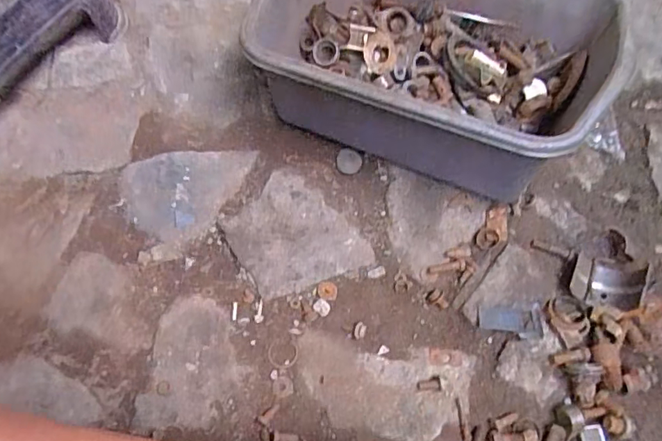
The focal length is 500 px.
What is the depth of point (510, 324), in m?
0.48
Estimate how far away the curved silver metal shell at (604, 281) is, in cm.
49.9
